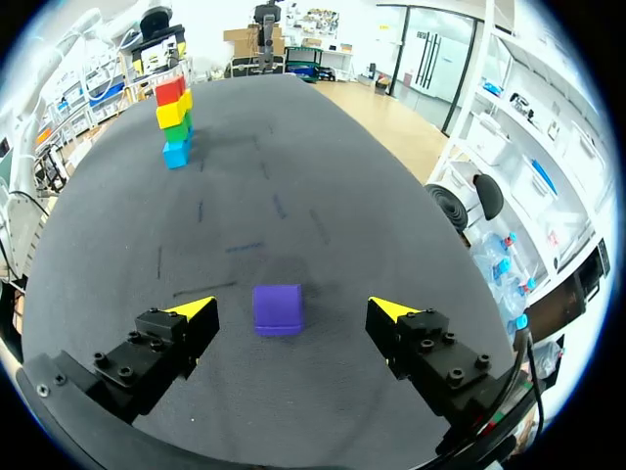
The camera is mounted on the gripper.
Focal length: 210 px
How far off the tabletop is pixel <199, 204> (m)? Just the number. 0.000
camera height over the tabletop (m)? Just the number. 0.158
